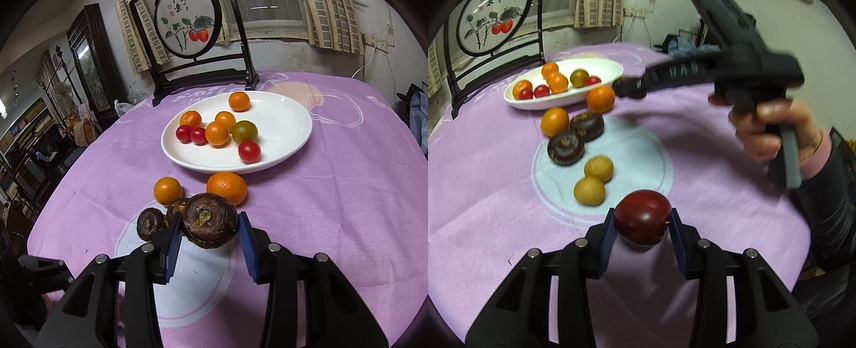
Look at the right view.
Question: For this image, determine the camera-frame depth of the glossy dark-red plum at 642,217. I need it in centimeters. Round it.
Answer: Depth: 10 centimeters.

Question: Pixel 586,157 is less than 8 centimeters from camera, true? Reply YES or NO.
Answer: NO

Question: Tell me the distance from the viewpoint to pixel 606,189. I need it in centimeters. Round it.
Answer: Estimated at 15 centimeters.

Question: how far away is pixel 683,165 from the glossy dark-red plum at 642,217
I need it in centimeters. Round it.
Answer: It comes to 10 centimeters.

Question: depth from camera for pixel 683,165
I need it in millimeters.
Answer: Close to 183 millimeters.

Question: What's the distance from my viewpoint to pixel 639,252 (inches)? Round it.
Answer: Its depth is about 5 inches.

